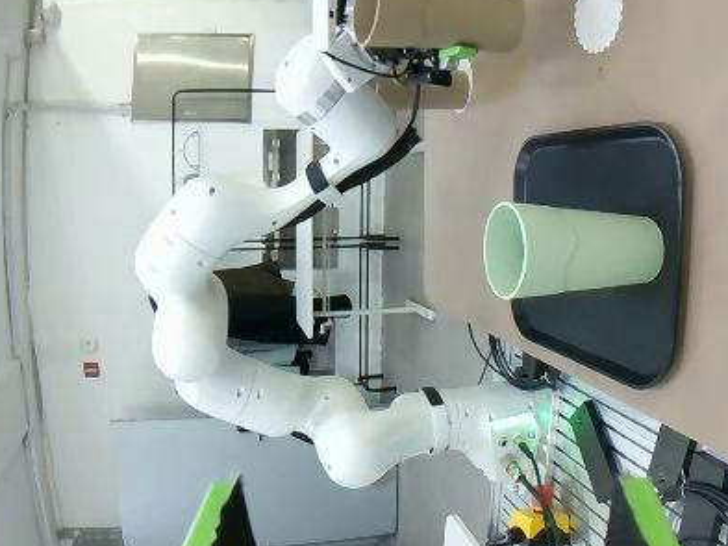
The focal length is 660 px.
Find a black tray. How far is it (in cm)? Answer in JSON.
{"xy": [621, 169], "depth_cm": 66.1}
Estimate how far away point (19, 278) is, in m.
3.886
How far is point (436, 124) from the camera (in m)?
1.203
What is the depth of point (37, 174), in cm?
401.2
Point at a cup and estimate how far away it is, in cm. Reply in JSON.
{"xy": [543, 248], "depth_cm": 55.0}
